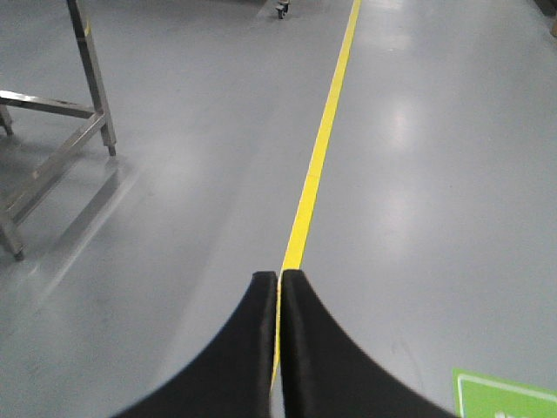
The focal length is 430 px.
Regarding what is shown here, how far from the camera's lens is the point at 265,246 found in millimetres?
1354

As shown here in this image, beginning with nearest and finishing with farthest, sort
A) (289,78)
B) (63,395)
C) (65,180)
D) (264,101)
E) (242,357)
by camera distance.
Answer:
(242,357), (63,395), (65,180), (264,101), (289,78)

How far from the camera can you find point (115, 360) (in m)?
1.161

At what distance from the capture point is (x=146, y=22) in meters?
2.913

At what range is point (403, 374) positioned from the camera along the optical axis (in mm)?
1051

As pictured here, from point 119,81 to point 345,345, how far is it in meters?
2.453

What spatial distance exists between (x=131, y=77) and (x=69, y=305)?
1.429 metres

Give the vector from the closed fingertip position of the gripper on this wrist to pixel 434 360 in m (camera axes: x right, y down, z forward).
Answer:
(0.391, 0.386, 0.961)

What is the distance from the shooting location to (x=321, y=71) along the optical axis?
2.552m

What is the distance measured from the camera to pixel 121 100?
7.042 ft

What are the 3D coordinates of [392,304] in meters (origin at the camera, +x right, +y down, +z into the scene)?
(0.319, 0.308, 1.207)

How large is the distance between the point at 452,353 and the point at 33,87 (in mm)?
2121

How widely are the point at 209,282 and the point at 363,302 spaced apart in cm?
44.1

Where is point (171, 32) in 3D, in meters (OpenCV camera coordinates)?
(-0.690, -1.054, 2.819)

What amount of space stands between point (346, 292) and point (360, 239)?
0.224 m

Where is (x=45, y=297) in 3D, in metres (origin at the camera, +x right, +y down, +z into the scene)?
(-0.691, 0.307, 1.291)

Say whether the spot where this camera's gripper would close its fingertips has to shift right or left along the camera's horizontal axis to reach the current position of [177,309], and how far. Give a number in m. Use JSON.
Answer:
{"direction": "left", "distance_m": 0.274}

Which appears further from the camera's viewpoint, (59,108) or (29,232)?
(59,108)

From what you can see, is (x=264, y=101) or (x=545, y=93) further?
(x=545, y=93)

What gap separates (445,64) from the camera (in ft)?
8.992

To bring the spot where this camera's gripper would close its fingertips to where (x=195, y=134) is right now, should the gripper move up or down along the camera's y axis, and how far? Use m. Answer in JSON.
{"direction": "up", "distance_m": 0.305}

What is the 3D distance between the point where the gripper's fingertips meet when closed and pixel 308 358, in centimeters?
4.6

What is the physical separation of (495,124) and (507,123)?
0.081 meters

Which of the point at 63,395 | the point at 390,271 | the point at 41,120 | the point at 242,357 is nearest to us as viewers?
the point at 242,357

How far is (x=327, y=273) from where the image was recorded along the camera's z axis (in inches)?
50.35

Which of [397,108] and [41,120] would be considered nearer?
[41,120]

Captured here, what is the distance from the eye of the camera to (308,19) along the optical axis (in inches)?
124.77
